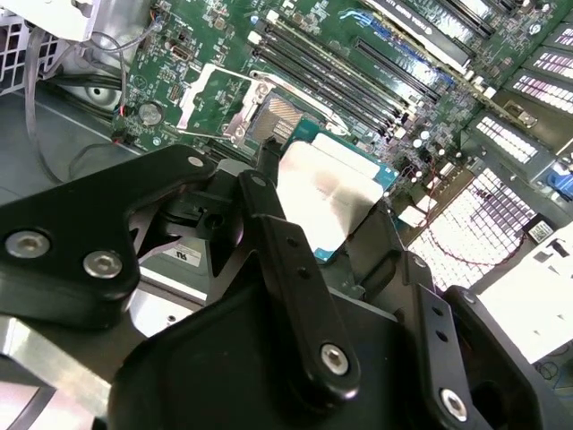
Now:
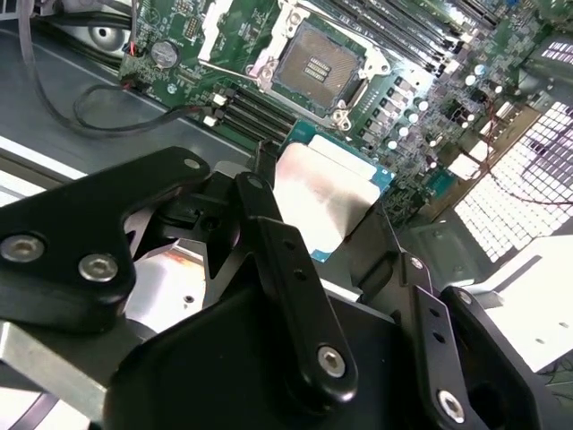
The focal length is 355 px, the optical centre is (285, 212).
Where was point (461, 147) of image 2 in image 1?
[411, 198]
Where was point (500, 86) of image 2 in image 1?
[443, 149]
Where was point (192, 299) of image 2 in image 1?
[174, 318]
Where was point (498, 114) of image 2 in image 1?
[441, 172]
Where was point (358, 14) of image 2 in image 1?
[318, 87]
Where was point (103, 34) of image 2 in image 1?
[97, 93]
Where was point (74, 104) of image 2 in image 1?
[69, 166]
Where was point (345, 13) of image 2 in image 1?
[307, 86]
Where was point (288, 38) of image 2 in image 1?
[258, 104]
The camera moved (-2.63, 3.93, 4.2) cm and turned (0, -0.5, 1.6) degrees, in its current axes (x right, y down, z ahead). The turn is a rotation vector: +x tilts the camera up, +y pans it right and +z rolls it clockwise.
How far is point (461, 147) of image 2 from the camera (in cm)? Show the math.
Match in image 1: (411, 198)
Lens distortion: small
Without the rotation = (411, 198) rotated by (0, 0.5, -1.6) degrees = (414, 194)
Shift in x = 414 - 461 = -47 px
Pixels from centre = 414 - 285 = 129 px
Depth = (focal length · move right - pixels from centre · move ahead) / shift = (355 · (-2.63) - 129 · 4.2) / (-47) = (-933.65 - 541.8) / (-47) = -1475.45 / (-47) = 31.4 cm
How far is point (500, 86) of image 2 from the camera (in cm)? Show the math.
Match in image 1: (443, 149)
Lens distortion: small
Without the rotation = (443, 149) rotated by (0, 0.5, -1.6) degrees = (445, 144)
Shift in y = 144 - 86 = 58 px
Pixels from centre = 144 - 212 = -68 px
Depth = (focal length · move down - pixels from centre · move ahead) / shift = (355 · 3.93 - (-68) · 4.2) / 58 = (1395.15 - (-285.6)) / 58 = 1680.75 / 58 = 29.0 cm
